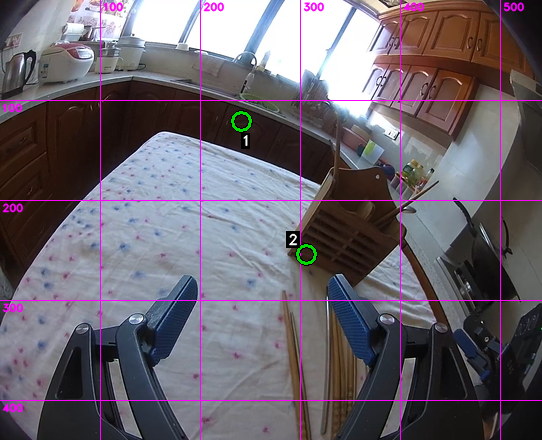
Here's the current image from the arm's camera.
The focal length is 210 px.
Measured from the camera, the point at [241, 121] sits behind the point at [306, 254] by 86.2cm.
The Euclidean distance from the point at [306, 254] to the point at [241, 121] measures 111.5cm.
